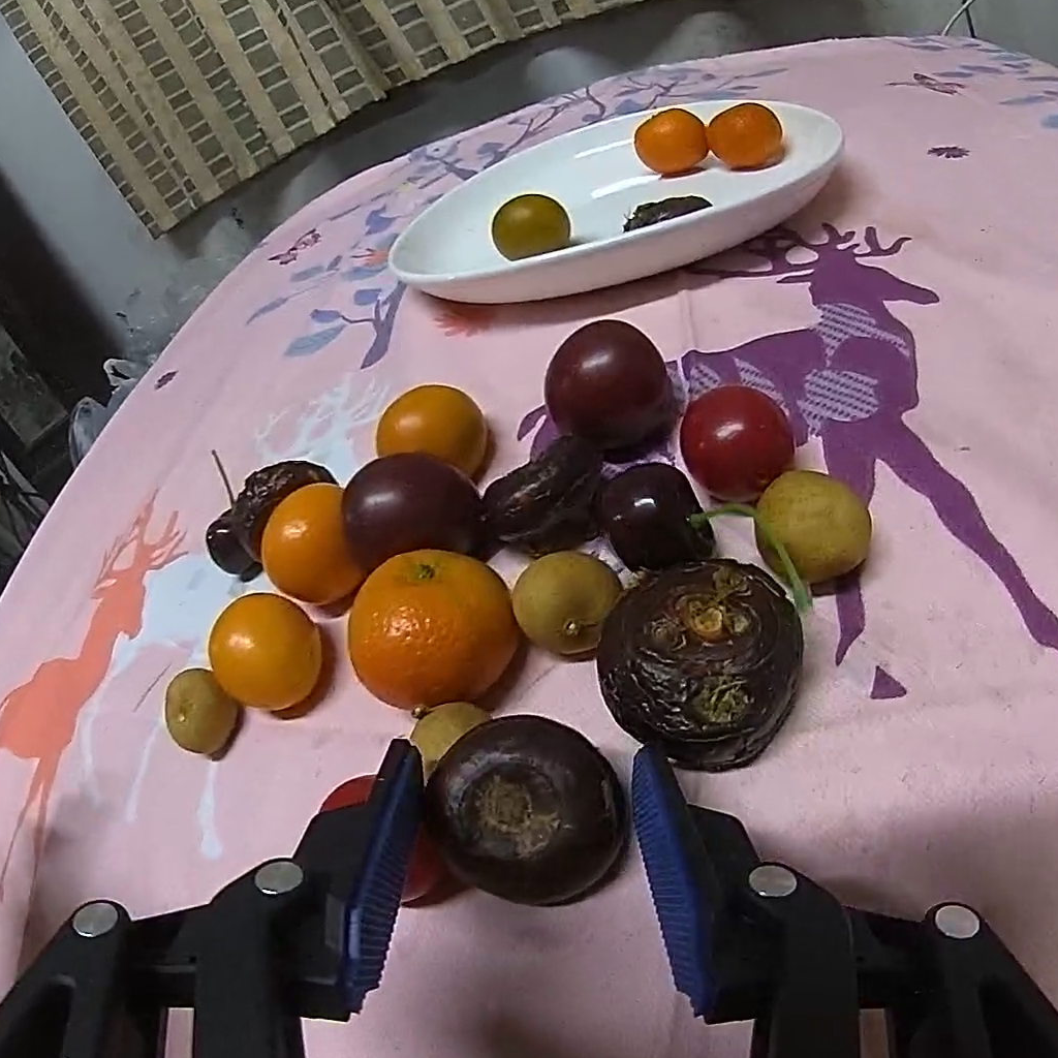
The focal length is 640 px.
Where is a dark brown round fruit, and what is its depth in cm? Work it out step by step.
Location: (523, 802)
Endpoints: (437, 765), (619, 856)
Size in pixels = sqrt((619 - 437)^2 + (856 - 765)^2) = 203 px
Real size: about 3.9 cm
Depth = focal length * real size / size in pixels = 640 * 3.9 / 203 = 12.3 cm
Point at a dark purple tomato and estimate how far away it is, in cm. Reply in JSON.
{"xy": [609, 392], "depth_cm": 17.2}
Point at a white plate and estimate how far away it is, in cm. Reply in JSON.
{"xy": [591, 168], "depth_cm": 34.6}
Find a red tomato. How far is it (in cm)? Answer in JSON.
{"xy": [735, 434], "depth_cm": 14.7}
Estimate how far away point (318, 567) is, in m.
0.188
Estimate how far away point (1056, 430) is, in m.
0.127
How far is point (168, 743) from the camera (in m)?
0.201
